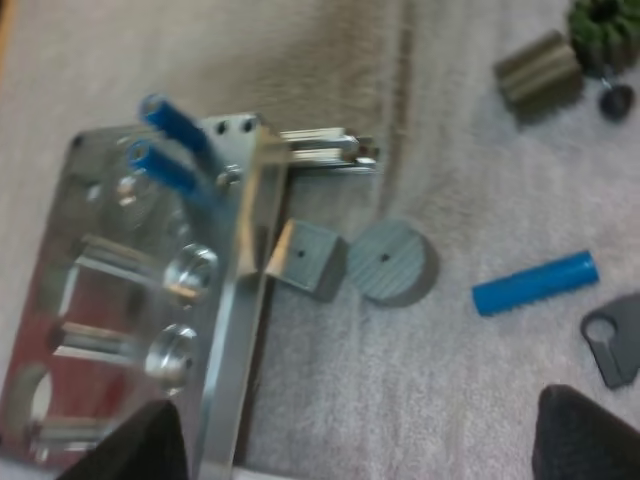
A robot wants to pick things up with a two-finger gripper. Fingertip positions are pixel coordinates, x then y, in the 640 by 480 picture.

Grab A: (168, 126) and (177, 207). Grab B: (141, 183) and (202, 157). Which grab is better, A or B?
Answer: B

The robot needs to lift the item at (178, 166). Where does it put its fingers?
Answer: [[150, 180], [193, 163]]

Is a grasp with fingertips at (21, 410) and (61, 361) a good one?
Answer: No

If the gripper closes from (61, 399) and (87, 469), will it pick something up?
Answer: Yes

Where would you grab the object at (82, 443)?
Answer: [[68, 468], [78, 399]]

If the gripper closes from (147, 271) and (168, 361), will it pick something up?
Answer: No

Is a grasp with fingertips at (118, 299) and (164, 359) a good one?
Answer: No

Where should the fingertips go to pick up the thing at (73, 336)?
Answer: [[87, 376], [104, 313]]

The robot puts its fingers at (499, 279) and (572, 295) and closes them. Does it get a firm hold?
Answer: No

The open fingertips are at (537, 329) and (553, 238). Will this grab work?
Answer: Yes

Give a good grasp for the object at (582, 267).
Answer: [[523, 254], [546, 320]]

